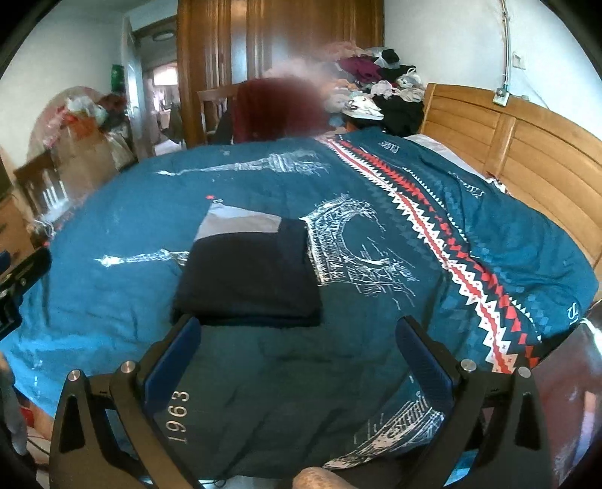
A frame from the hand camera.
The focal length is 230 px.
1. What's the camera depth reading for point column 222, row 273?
16.4 inches.
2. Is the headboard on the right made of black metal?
No, it's light brown wood.
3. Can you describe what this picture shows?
A gripper reaches toward a folded dark garment lying on a bed with a patterned blue-green cover, with a heap of clothes and wooden furniture behind it.
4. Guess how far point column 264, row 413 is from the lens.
10.0 inches.
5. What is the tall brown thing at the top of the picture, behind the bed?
A wooden wardrobe
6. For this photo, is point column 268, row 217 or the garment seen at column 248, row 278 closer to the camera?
The garment seen at column 248, row 278.
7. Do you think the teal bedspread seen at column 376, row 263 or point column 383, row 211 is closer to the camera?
The teal bedspread seen at column 376, row 263.
